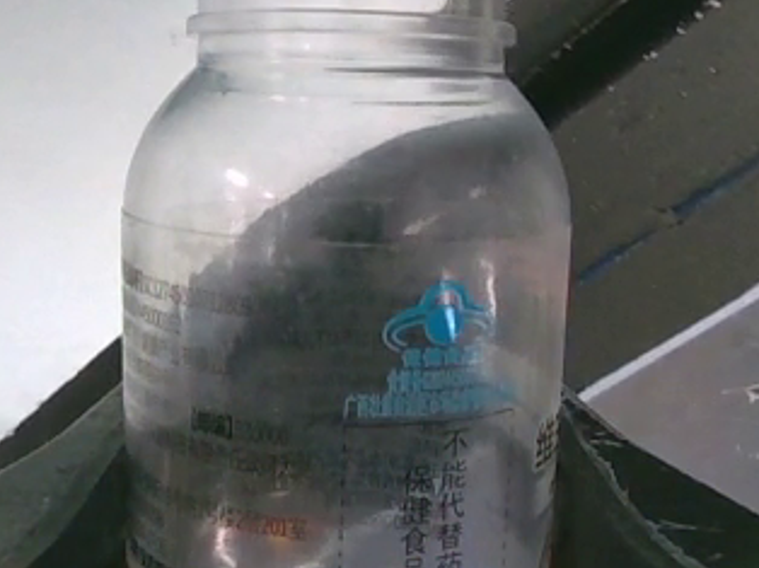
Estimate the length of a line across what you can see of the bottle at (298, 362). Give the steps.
True span ~ 4.7 cm
Edges: (124, 362), (561, 362)
Span in pixels = 561 - 124 = 437 px
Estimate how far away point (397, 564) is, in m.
0.092
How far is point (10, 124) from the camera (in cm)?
24.0
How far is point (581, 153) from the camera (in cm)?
27.4
